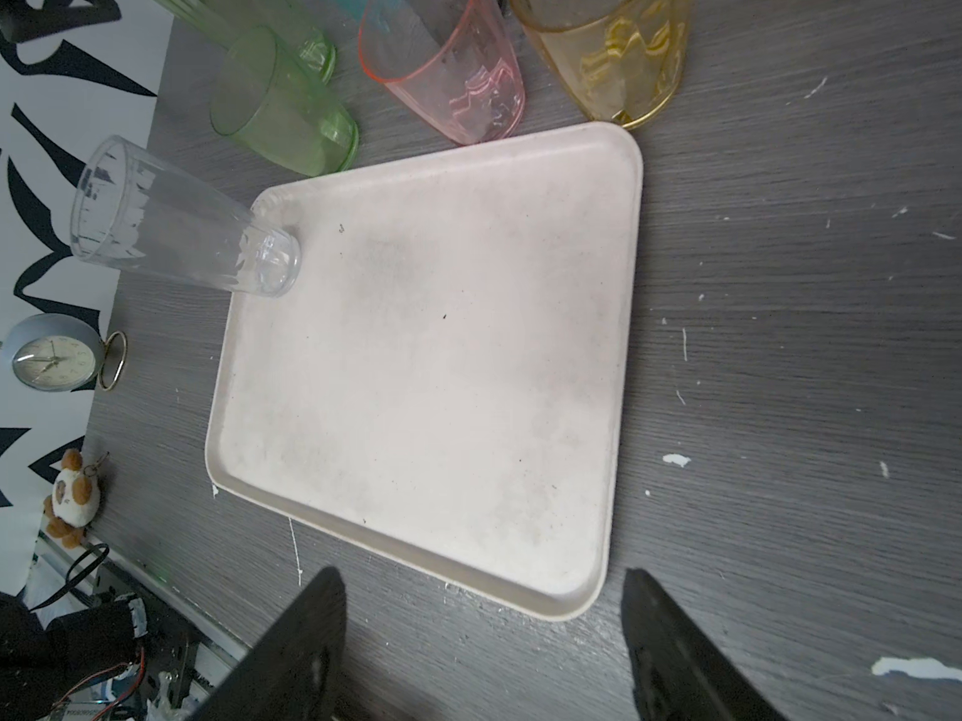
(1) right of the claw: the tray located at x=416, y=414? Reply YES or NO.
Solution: NO
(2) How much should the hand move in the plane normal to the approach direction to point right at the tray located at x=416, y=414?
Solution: 2.2 in left, 3.4 in down
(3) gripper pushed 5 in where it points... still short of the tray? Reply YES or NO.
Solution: YES
